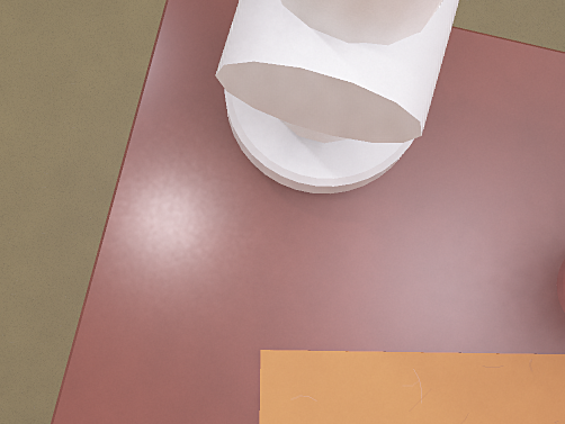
distance camera the surface at (262, 165)

51.7 centimetres

From this vantage point, how far off is the surface at (374, 149)?

51.0 centimetres

the surface at (426, 97) vs the surface at (28, 214), which is further away

the surface at (28, 214)

At what distance from the camera does the surface at (104, 234) appear?

53.5 centimetres

Estimate how far from the lens the surface at (226, 93) is.

51.5 centimetres

What depth would a depth sensor at the camera report for the surface at (458, 10)?

132.9 centimetres

Checking: how far is the surface at (104, 234) from the surface at (426, 97)?

25.3 centimetres

